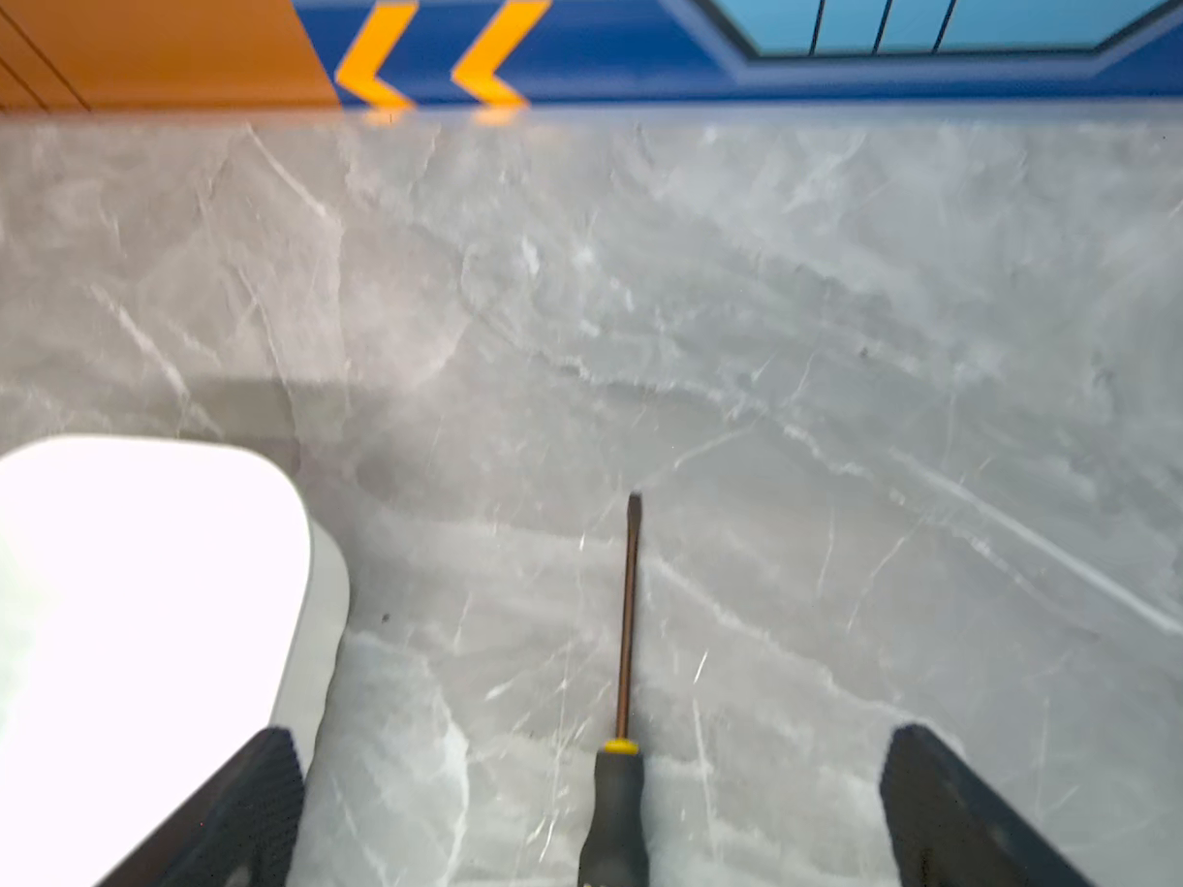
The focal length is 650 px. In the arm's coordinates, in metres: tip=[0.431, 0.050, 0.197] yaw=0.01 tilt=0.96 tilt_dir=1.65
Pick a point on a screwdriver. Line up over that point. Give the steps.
Screwdriver: at (617, 830)
Where the gripper would land: (654, 775)
Gap right in the picture ≈ -0.013 m
Gap up in the picture ≈ -0.017 m
Picture right, in the arm's axes = (cos(yaw), sin(yaw)) = (cos(0.01), sin(0.01)) = (1.000, 0.010)
Picture up, in the arm's axes = (-sin(yaw), cos(yaw)) = (-0.010, 1.000)
Move = gap right × picture right + gap up × picture up = -0.013 × (1.000, 0.010) + (-0.017) × (-0.010, 1.000) = (-0.013, -0.017) m
Goal = tip + move = (0.431, 0.050) + (-0.013, -0.017) = (0.418, 0.033) m
Distance to move = √((-0.013)² + (-0.017)²) = 0.021 m
Lined up before the move (within 0.02 m)? 0.021 ≥ 0.02, so no
